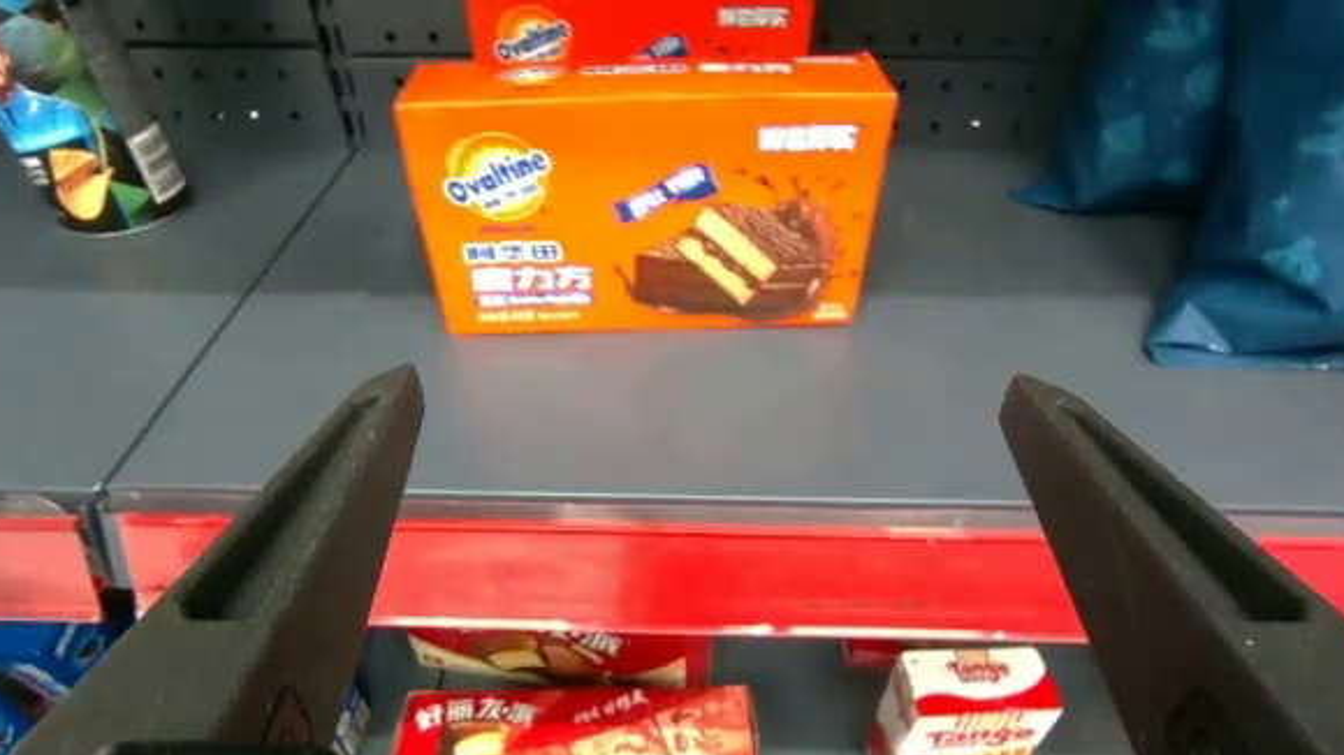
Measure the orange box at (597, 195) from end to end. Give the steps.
Physical size ≈ 17.4 cm
Endpoints: (415, 199), (878, 189)
Size in pixels = √((878 - 415)² + (199 - 189)²) = 463 px
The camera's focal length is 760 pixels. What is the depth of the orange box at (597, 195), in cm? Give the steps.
Depth = focal length · physical size / size in pixels = 760 · 17.4 / 463 = 28.6 cm
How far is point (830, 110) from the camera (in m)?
0.264
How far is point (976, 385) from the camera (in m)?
0.303
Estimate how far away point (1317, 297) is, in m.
0.286
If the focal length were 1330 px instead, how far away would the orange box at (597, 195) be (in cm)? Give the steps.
Depth = focal length · physical size / size in pixels = 1330 · 17.4 / 463 = 50.0 cm
